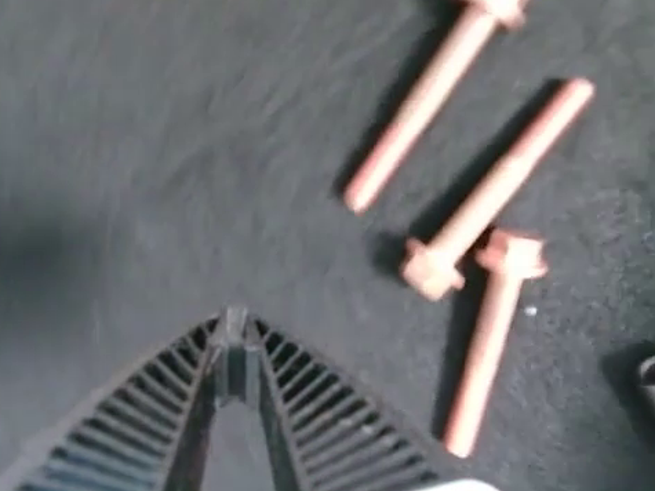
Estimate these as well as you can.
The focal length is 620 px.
Estimate the camera's range to the spot at <50, 458>. [inches]
Answer: 3.3
How far is the spot at <483, 200> from where the picture was taken? [inches]
Answer: 7.1
I want to know how far the bolts seen at <436, 88> is from the camera. [inches]
Answer: 7.0
From this vantage point, how far off is the spot at <415, 35>? [inches]
Answer: 7.0
For the spot at <543, 219> and the spot at <379, 477>, whose distance to the camera is larger?
Answer: spot at <543, 219>
For this image, determine the depth of the spot at <98, 90>. [inches]
Answer: 7.3
What is the distance between the spot at <98, 90> and the bolts seen at <436, 88>, measured point to point? [inches]
Answer: 3.9
What's the depth to the spot at <455, 271>? [inches]
Answer: 7.4
